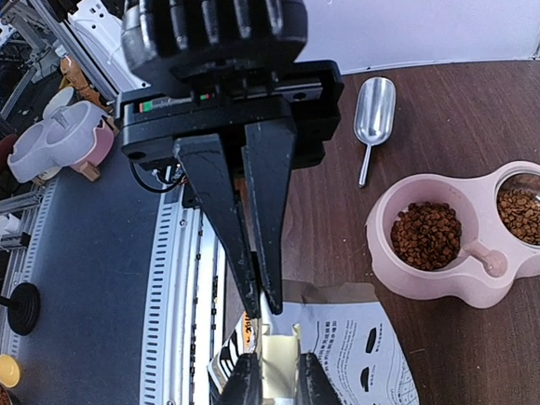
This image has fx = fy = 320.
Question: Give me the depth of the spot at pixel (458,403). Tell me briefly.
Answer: Relative to the camera, the spot at pixel (458,403) sits at a depth of 10.7 inches.

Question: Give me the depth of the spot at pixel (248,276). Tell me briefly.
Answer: Relative to the camera, the spot at pixel (248,276) sits at a depth of 4.8 inches.

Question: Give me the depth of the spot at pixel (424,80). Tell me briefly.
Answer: Relative to the camera, the spot at pixel (424,80) sits at a depth of 20.0 inches.

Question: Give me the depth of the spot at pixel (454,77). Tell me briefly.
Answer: Relative to the camera, the spot at pixel (454,77) sits at a depth of 19.5 inches.

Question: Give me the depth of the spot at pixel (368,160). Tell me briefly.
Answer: Relative to the camera, the spot at pixel (368,160) sits at a depth of 17.2 inches.

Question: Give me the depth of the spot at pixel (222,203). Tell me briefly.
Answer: Relative to the camera, the spot at pixel (222,203) sits at a depth of 4.7 inches.

